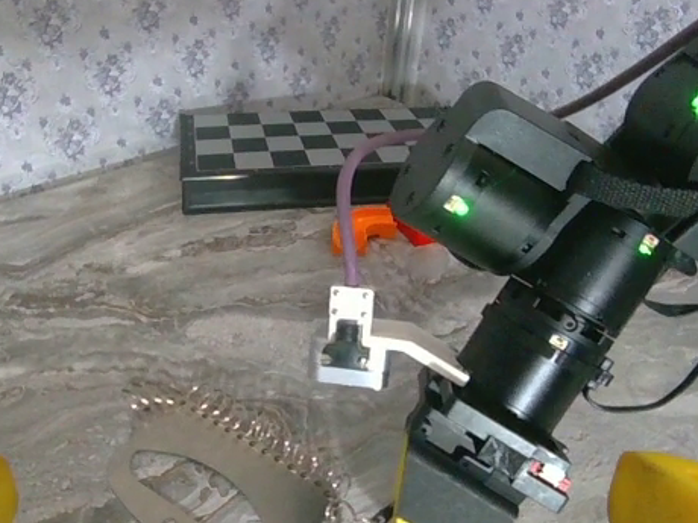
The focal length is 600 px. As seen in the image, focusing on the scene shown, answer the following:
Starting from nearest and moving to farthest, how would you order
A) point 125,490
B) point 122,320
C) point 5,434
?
point 125,490 < point 5,434 < point 122,320

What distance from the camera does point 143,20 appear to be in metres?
0.668

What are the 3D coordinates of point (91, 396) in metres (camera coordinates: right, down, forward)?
(-0.179, 0.094, 0.399)

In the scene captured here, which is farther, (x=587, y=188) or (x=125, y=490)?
(x=125, y=490)

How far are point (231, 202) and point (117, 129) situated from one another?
203 mm

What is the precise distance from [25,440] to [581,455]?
36.0 centimetres

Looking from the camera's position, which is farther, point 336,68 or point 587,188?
point 336,68

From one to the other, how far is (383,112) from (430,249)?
0.262 m

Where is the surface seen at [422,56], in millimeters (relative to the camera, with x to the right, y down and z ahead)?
(117, -331, 975)

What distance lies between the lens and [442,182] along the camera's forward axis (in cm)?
24.5

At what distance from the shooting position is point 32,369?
16.30 inches

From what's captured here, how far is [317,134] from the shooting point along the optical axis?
27.70 inches

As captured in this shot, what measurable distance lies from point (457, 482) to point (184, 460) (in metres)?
0.177

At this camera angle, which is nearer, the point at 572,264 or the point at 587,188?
the point at 587,188

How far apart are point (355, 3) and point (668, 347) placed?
649 mm

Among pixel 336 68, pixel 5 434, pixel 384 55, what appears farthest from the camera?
pixel 384 55

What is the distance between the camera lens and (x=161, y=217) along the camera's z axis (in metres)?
0.601

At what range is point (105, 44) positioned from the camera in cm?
64.8

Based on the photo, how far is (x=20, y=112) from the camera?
2.007ft

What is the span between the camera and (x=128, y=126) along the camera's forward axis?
2.328 feet

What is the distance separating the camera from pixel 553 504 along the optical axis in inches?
10.30

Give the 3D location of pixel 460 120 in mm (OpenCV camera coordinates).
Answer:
(46, -59, 254)

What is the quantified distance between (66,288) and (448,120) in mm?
376
